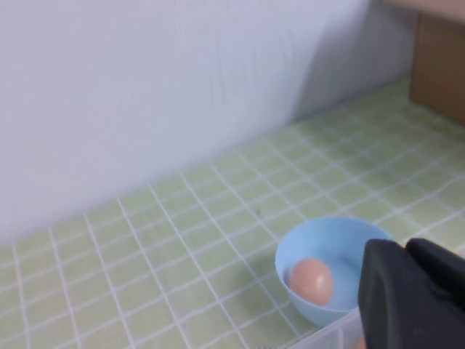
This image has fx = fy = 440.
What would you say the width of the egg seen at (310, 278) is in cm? 4.2
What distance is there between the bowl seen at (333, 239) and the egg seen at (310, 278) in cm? 6.7
